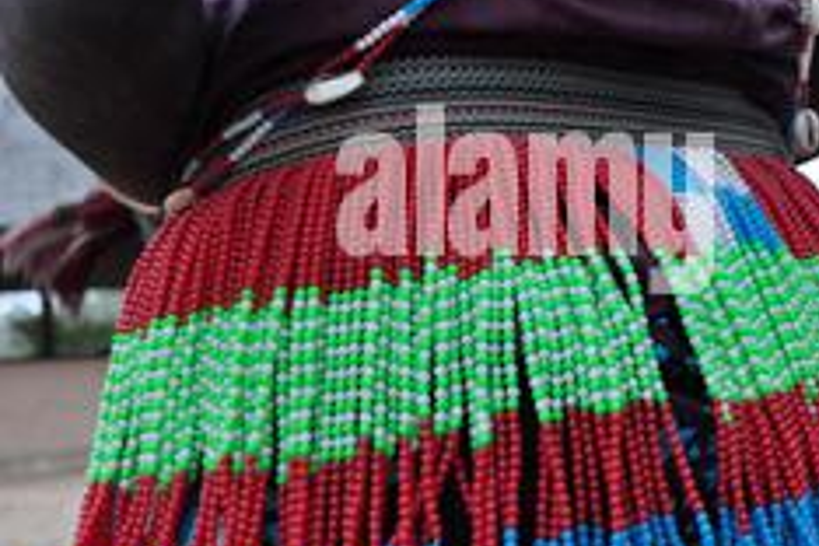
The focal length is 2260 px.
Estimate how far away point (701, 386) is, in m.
1.112
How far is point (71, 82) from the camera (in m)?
1.095
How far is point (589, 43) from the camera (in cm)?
112.1
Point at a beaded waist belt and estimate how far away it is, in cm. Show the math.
Pixel: (505, 113)
Opposite edges: (190, 162), (757, 106)
Apparent span = √((757 - 190)² + (162 - 106)²) = 570 px
Real span ≈ 28.3 cm
Depth = focal length × real span / apparent span = 2260 × 28.3 / 570 = 112.2 cm
